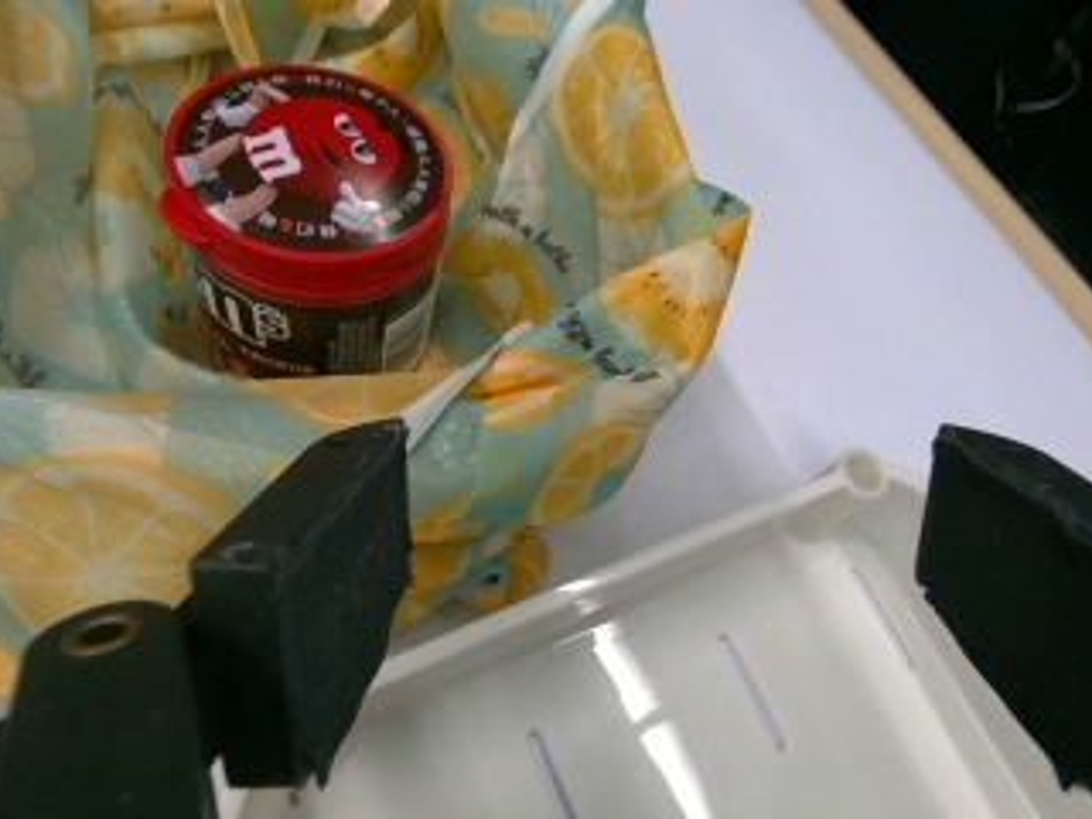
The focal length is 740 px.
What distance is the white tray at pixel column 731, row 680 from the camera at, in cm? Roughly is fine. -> 22 cm
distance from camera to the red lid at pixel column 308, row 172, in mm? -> 168 mm
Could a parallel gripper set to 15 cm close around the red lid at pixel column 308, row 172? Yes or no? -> Yes
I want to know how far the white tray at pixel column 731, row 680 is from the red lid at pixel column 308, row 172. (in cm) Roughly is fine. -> 18 cm
